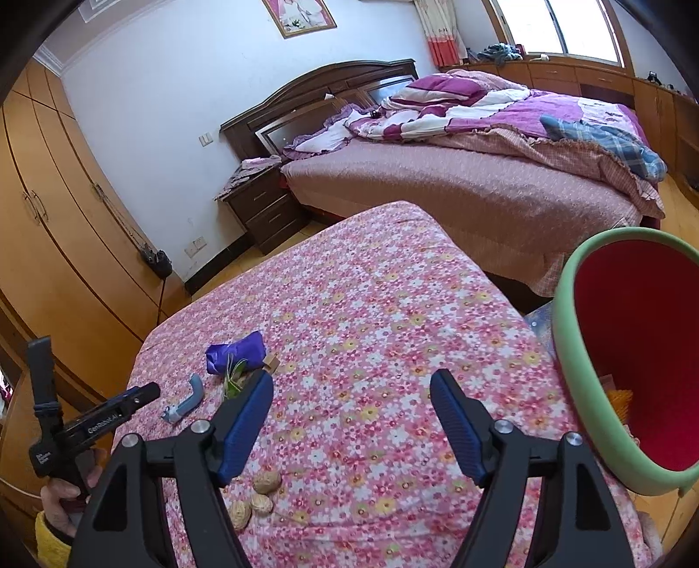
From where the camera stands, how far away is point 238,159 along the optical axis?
170.8cm

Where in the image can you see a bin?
[581,393]

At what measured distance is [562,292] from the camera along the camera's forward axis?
152mm

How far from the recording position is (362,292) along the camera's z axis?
0.904ft

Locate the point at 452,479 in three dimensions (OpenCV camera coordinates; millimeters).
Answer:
(61, 105, 126)

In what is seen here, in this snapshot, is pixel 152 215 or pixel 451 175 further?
pixel 152 215

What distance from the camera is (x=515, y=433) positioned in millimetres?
65

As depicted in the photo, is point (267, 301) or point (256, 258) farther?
point (256, 258)

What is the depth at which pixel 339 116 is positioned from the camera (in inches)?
69.60

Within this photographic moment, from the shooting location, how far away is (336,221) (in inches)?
60.53

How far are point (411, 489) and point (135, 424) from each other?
15.29 inches

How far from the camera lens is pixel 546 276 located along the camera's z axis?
1.778 feet

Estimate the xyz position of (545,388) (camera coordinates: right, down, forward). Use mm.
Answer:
(126, 55, 133)

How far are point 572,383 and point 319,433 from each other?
17.9 centimetres

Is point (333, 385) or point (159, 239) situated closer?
point (333, 385)

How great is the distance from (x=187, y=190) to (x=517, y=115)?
2.08 meters

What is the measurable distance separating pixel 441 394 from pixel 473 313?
124 mm

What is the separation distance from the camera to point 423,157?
798 millimetres
